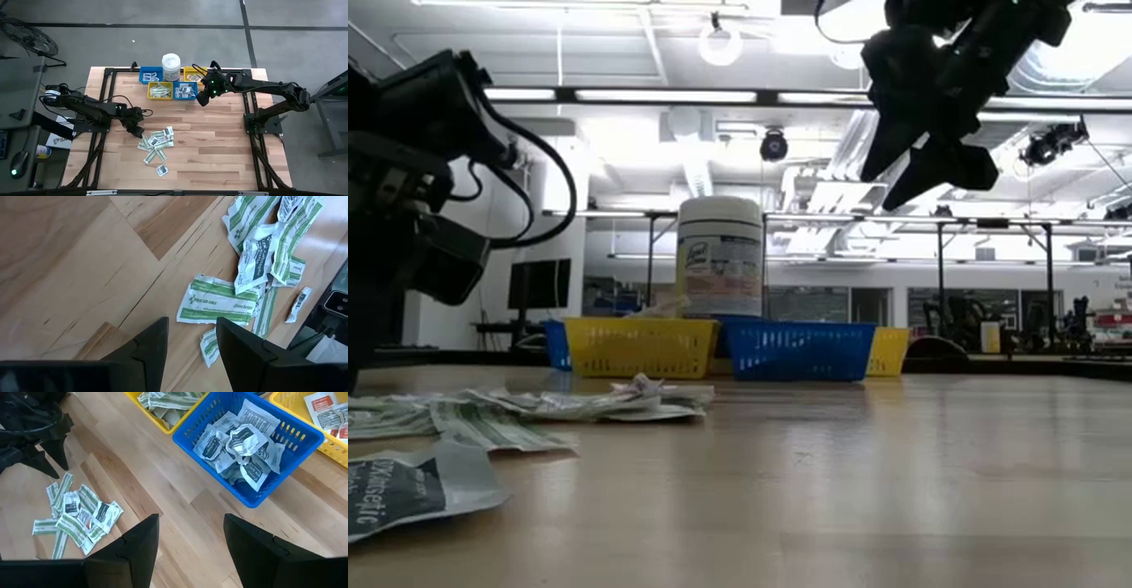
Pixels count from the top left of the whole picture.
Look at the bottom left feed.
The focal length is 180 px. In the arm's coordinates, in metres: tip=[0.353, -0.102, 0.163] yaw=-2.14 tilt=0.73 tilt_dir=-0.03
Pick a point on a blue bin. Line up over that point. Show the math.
Blue bin: pixel (255, 444)
Where the gripper would land: (231, 528)
Gap right in the image ≈ 0.043 m
Gap up in the image ≈ 0.099 m
Image right, in the arm's axes = (cos(yaw), sin(yaw)) = (cos(-2.14), sin(-2.14)) = (-0.539, -0.842)
Image up, in the arm's axes = (-sin(yaw), cos(yaw)) = (0.842, -0.539)
Move = gap right × image right + gap up × image up = 0.043 × (-0.539, -0.842) + 0.099 × (0.842, -0.539) = (0.060, -0.090) m
Target = tip + move = (0.353, -0.102) + (0.060, -0.090) = (0.413, -0.192) m
Distance to move = √(0.060² + (-0.090)²) = 0.108 m
Lined up already (within 0.02 m)? 0.108 ≥ 0.02, so no
